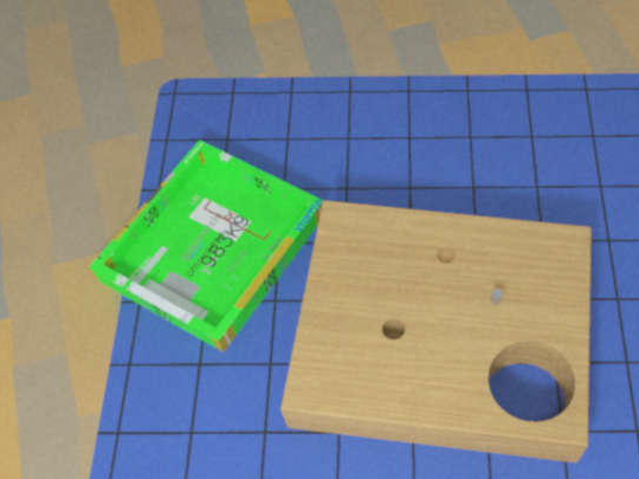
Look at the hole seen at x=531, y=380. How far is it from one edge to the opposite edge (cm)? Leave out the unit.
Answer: 4
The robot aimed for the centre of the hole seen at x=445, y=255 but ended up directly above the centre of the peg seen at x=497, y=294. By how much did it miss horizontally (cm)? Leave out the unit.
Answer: 3
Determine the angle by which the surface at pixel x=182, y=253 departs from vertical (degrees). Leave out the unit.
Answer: 90
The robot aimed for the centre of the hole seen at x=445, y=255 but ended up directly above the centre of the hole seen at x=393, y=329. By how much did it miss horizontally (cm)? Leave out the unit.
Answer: 5
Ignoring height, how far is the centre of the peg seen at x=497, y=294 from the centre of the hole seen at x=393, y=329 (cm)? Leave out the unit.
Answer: 5
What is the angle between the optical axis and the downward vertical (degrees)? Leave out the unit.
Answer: 32
